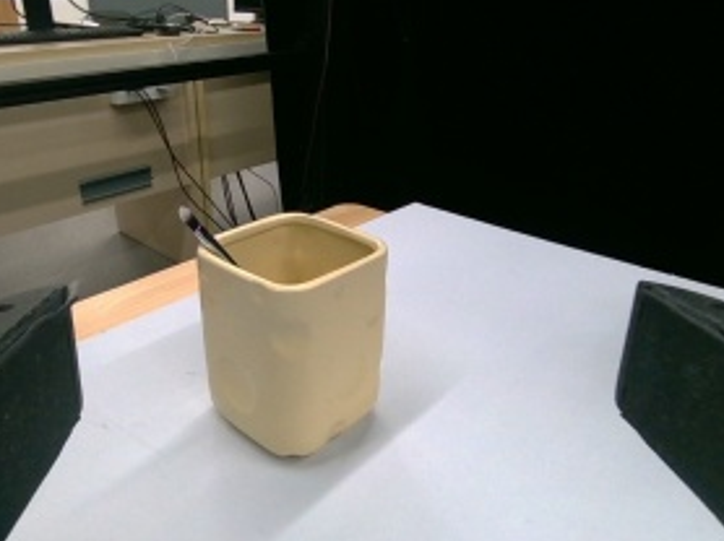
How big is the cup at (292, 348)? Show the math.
Actual size ≈ 13.6 cm
Edges: (292, 214), (292, 453)
Size in pixels = 453 − 214 = 239 px
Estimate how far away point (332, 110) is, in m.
1.433
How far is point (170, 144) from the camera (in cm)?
162.1
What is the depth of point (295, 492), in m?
0.288
